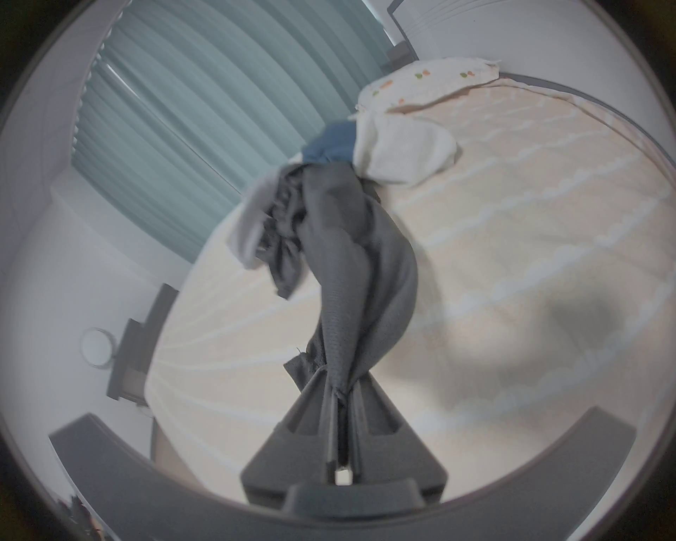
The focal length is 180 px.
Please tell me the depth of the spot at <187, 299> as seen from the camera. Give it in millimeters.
734
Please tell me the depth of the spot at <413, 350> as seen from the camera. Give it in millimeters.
126
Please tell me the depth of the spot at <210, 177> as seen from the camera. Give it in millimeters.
1366
